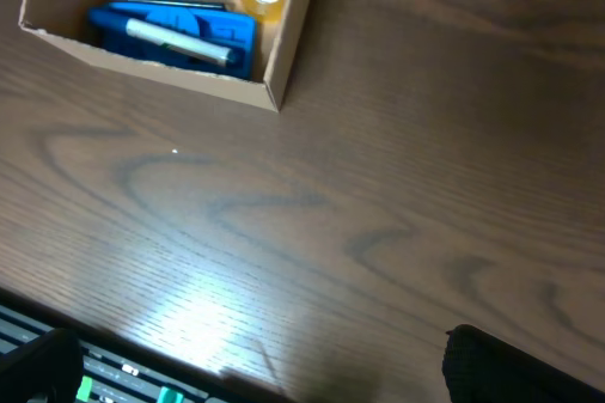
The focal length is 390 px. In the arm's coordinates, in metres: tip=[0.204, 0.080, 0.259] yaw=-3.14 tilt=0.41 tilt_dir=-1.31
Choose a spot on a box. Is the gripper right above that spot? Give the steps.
Box: pixel (53, 18)
Spot straight below the gripper: (291, 240)
Offset right in the image ≈ -0.187 m
Offset up in the image ≈ 0.180 m
Image right, in the arm's axes = (cos(yaw), sin(yaw)) = (cos(-3.14), sin(-3.14)) = (-1.000, -0.002)
Image up, in the arm's axes = (-sin(yaw), cos(yaw)) = (0.002, -1.000)
Move = offset right × image right + offset up × image up = -0.187 × (-1.000, -0.002) + 0.180 × (0.002, -1.000) = (0.187, -0.180) m
New position = tip + move = (0.204, 0.080) + (0.187, -0.180) = (0.391, -0.100) m
Length of the move = √(0.187² + (-0.180)²) = 0.260 m
Lined up (within 0.02 m)? 0.260 ≥ 0.02, so no
